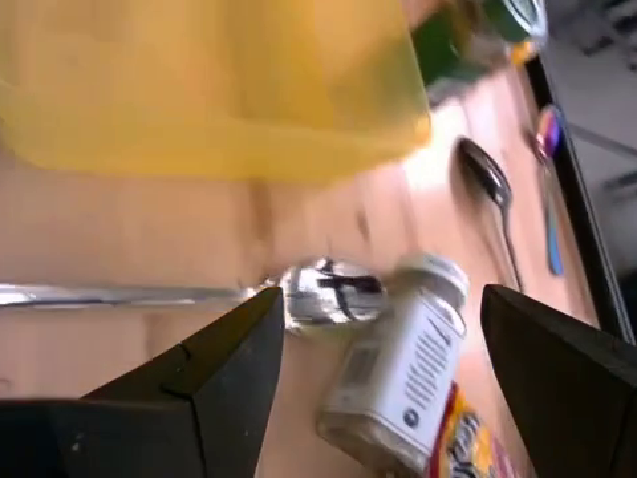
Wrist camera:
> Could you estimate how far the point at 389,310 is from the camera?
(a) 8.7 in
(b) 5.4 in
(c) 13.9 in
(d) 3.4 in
(a) 8.7 in
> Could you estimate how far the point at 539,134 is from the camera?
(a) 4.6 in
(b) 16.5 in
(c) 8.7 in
(b) 16.5 in
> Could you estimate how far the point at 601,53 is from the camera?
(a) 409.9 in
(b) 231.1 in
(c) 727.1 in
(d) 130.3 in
(d) 130.3 in
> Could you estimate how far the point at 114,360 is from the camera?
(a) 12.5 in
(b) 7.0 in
(b) 7.0 in
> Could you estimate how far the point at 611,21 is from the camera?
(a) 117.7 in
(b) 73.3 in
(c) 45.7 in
(a) 117.7 in
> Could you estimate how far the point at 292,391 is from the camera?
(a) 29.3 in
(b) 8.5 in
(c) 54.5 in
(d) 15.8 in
(b) 8.5 in
